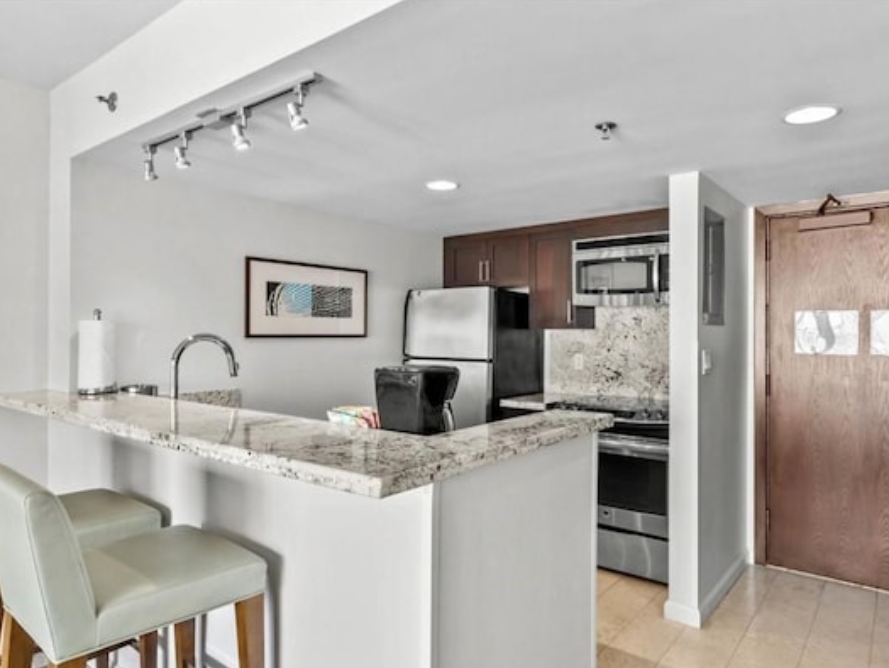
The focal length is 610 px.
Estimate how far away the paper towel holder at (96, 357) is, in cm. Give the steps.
Endpoints: (94, 309), (97, 395)
True size ≈ 33.8 cm
Size in the image = sqrt((97 - 94)^2 + (395 - 309)^2) = 86 px
Distance from the camera = focal length * true size / size in the image = 610 * 33.8 / 86 = 239.7 cm
